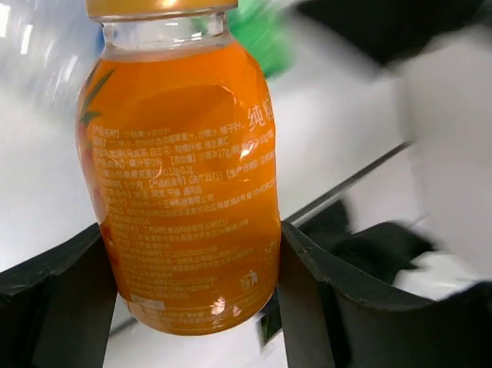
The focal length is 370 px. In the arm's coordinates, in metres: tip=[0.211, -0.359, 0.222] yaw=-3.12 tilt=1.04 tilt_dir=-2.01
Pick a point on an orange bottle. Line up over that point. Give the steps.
Orange bottle: pixel (177, 122)
Spot straight below the gripper: (61, 203)
Offset right in the picture ≈ -0.042 m (measured parallel to the ground, though from here the point appears right of the landing spot)
Offset up in the picture ≈ 0.031 m
Picture right, in the arm's axes = (cos(yaw), sin(yaw)) = (cos(-3.12), sin(-3.12)) = (-1.000, -0.022)
Picture up, in the arm's axes = (-sin(yaw), cos(yaw)) = (0.022, -1.000)
Move = offset right × picture right + offset up × picture up = -0.042 × (-1.000, -0.022) + 0.031 × (0.022, -1.000) = (0.043, -0.030) m
Goal = tip + move = (0.211, -0.359) + (0.043, -0.030) = (0.254, -0.389) m
Length of the move = √(0.043² + (-0.030)²) = 0.052 m
Lined up before moving (within 0.02 m)? 0.052 ≥ 0.02, so no
